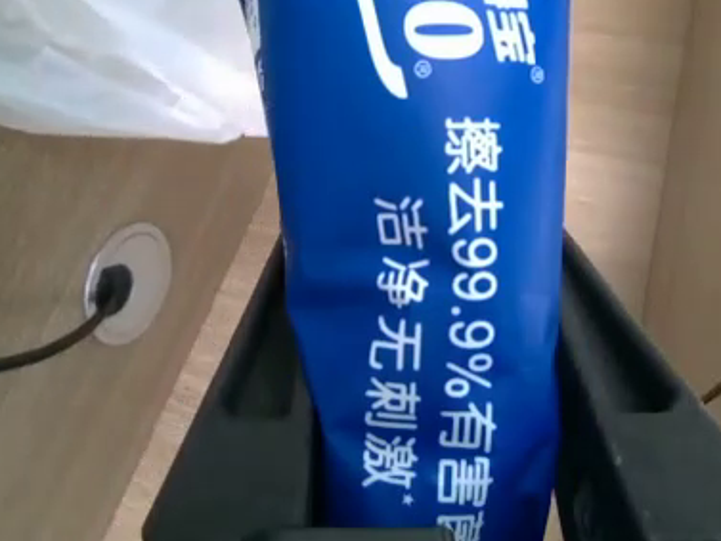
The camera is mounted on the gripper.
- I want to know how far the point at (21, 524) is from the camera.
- around 265 mm
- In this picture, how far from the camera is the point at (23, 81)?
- around 204 mm
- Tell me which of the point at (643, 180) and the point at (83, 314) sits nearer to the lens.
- the point at (83, 314)
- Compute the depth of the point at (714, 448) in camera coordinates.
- around 76 mm
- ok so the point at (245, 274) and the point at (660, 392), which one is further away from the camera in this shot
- the point at (245, 274)
